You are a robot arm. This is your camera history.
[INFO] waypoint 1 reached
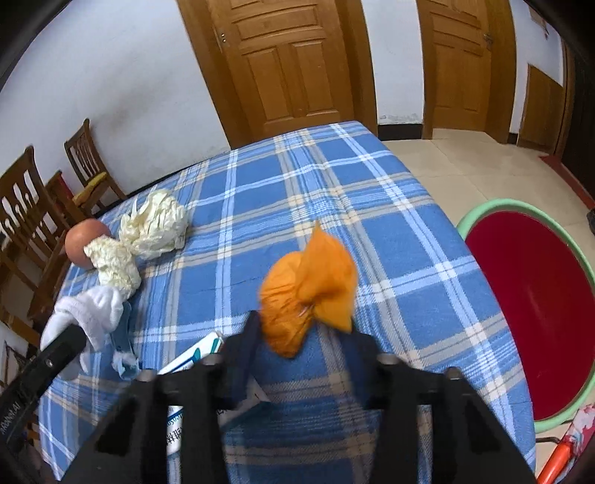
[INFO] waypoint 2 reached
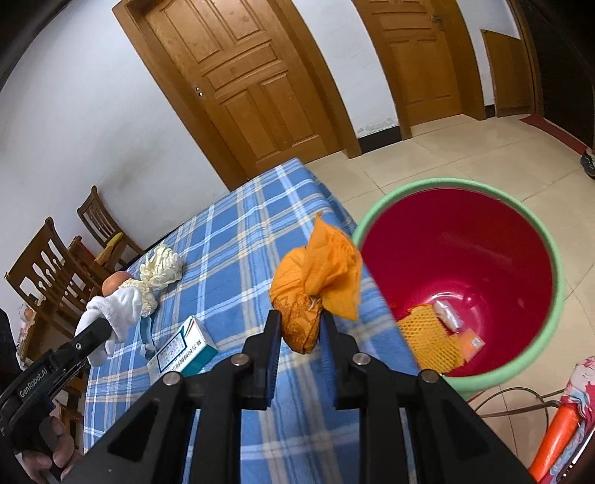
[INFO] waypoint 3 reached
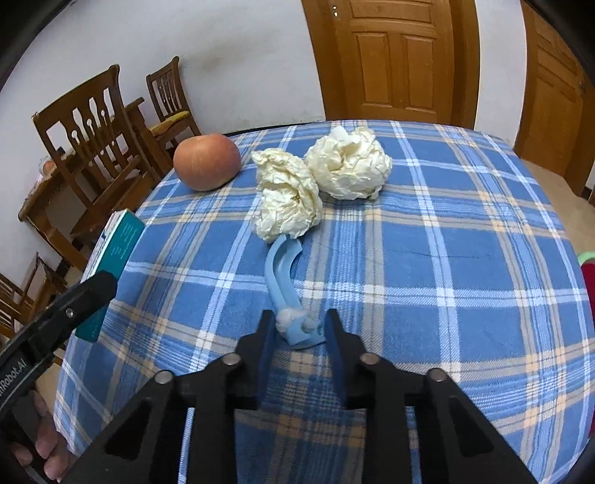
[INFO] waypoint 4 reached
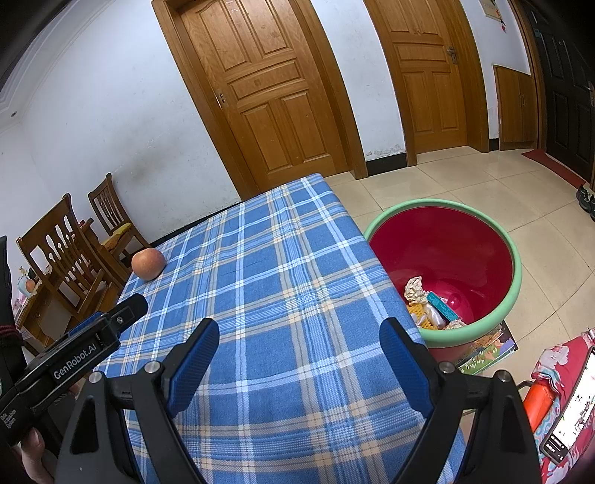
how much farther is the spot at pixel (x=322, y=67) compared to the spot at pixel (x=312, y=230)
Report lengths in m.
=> 0.829
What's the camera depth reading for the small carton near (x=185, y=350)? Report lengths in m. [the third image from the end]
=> 0.190
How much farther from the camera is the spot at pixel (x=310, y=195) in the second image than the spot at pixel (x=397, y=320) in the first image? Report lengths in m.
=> 0.171
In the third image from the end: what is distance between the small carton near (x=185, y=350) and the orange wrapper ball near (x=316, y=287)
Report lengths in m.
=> 0.166
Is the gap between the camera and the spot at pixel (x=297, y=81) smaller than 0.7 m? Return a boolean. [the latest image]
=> false
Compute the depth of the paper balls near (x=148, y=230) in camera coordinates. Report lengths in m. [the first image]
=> 0.165
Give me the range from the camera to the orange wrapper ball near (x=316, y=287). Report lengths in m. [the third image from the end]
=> 0.103
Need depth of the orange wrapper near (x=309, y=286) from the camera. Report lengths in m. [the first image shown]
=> 0.107
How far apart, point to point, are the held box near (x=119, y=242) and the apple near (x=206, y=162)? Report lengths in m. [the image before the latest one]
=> 0.133
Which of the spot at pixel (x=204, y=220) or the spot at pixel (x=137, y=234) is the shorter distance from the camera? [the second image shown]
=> spot at pixel (x=204, y=220)
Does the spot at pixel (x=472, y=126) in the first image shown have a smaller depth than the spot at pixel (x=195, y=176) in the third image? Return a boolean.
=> false
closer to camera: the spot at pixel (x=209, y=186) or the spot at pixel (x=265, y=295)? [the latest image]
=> spot at pixel (x=265, y=295)
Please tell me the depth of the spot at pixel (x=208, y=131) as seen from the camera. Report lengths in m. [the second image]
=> 1.306
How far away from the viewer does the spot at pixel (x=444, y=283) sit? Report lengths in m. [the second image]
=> 0.360
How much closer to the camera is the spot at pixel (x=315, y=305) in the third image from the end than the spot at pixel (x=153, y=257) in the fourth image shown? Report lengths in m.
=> 0.292
